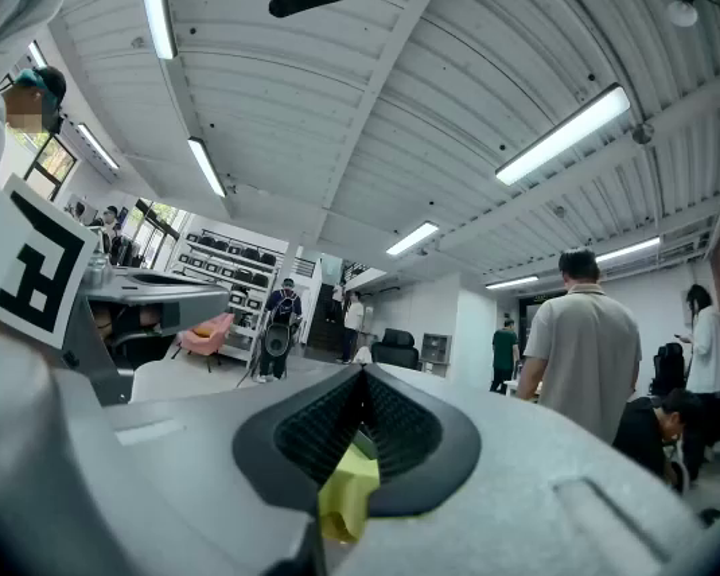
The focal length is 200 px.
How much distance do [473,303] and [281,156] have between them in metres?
4.467

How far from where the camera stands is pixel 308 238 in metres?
4.110

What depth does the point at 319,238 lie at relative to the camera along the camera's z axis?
419.2 centimetres

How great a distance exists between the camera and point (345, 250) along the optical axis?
4.341 metres

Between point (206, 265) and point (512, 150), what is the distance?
15.174ft

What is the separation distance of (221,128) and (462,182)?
9.325ft

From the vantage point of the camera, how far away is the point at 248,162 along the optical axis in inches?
87.07

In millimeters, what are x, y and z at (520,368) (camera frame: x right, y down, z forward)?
(1866, 994, 1982)

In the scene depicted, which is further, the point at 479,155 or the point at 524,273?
the point at 524,273

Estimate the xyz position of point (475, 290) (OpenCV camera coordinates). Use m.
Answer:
(2.604, 0.089, 4.229)

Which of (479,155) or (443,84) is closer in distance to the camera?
(443,84)

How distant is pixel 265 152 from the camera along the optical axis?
201.4cm

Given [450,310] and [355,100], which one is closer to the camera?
[355,100]

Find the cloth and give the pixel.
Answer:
(347, 491)

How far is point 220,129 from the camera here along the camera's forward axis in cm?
167.5

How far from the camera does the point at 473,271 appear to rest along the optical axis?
4.120m

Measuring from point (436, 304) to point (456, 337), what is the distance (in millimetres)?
896

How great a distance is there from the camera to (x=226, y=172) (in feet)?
8.138
